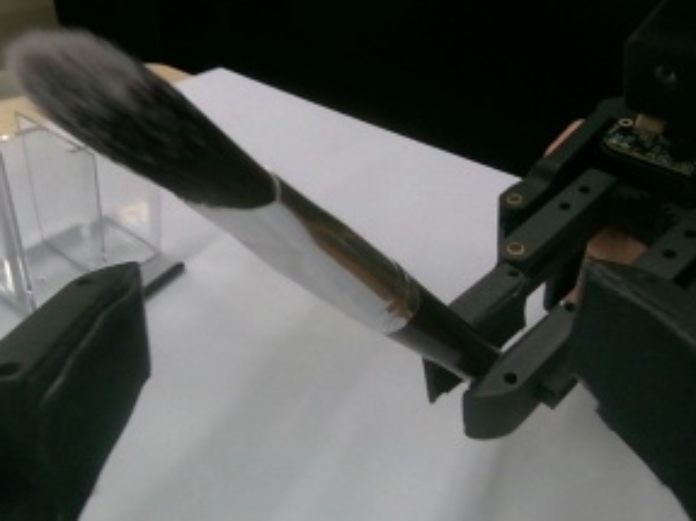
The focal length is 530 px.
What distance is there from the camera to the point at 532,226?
0.169 meters

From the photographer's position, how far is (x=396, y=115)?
0.924m

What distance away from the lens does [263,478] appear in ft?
0.696

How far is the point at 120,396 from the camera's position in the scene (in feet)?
0.242

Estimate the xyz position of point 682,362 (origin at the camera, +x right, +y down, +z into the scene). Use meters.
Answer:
(0.043, 0.013, 0.072)

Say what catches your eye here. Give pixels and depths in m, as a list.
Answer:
- makeup brush (301,236): 0.067 m

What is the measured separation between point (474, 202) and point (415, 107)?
514 mm

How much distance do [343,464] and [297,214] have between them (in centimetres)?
18.6

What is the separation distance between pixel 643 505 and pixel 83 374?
25.9 cm

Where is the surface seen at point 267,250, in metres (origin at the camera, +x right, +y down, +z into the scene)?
(-0.011, -0.001, 0.068)

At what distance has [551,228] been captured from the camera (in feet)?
0.547

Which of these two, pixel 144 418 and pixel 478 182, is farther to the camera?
pixel 478 182

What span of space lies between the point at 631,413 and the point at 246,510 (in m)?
0.163

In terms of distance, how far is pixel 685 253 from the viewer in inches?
5.90

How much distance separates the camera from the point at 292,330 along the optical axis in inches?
11.08

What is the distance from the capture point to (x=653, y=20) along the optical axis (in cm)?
15.8

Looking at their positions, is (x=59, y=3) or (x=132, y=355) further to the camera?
(x=59, y=3)

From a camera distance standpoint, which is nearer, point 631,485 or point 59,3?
point 631,485
